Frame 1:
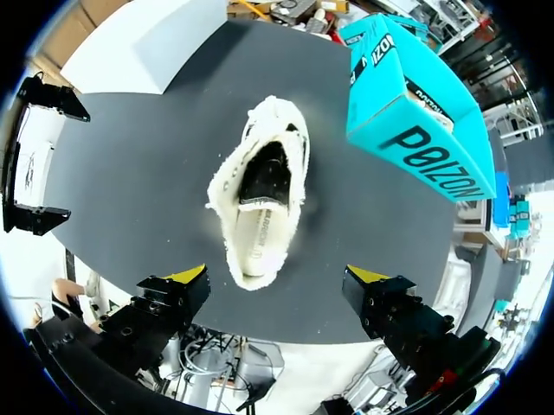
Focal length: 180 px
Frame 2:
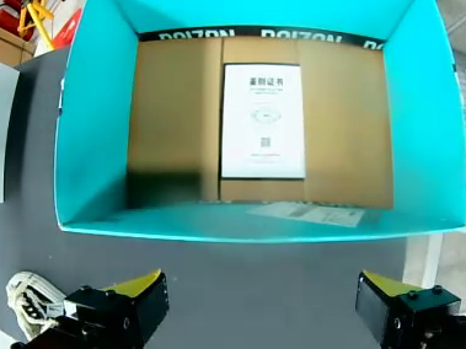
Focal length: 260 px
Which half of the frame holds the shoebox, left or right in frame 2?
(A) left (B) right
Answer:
(A)
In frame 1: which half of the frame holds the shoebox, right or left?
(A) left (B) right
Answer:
(B)
